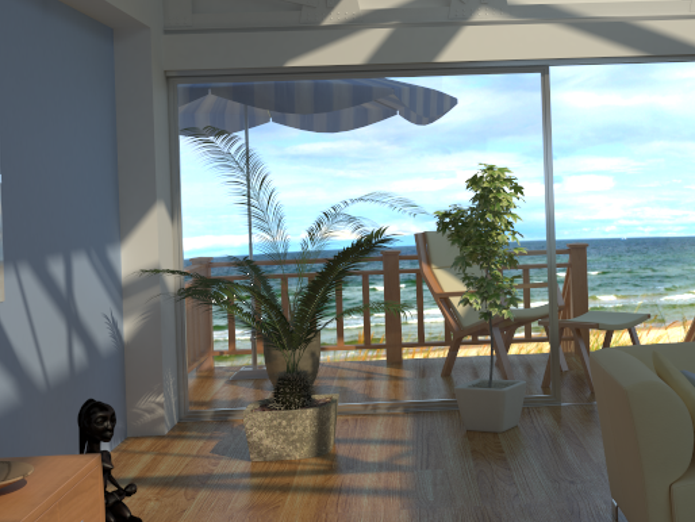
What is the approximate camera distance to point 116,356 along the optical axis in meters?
6.50

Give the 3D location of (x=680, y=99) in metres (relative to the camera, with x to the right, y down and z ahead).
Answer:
(3.75, -1.81, 13.15)

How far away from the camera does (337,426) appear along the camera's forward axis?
6650mm

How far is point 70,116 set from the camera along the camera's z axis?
226 inches

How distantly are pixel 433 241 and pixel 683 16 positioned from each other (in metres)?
1.96

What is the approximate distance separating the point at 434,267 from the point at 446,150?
0.68m

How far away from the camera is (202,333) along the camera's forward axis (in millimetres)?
7061

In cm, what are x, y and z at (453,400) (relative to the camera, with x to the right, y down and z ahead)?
(62, 81, 699)

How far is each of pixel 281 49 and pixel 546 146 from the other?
1.62 m

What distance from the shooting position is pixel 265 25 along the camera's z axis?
22.5 ft

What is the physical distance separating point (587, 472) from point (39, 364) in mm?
2398

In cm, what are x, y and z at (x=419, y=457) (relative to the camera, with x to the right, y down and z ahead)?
(35, 94, 579)

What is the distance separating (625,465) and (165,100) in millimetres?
3798

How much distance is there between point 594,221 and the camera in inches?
527

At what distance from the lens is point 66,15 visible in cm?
569

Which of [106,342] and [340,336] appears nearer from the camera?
[106,342]

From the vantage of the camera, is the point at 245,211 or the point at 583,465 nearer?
the point at 583,465

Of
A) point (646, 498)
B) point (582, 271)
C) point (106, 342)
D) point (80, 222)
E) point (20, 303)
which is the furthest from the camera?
point (582, 271)

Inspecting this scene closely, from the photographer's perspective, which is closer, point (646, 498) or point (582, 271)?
point (646, 498)

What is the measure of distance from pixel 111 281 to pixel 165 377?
66cm

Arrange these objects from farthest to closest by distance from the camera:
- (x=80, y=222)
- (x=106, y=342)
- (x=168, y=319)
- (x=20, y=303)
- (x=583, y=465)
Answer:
(x=168, y=319)
(x=106, y=342)
(x=80, y=222)
(x=583, y=465)
(x=20, y=303)

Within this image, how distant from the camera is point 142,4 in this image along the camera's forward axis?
6365mm

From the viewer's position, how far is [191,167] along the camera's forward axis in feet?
23.0
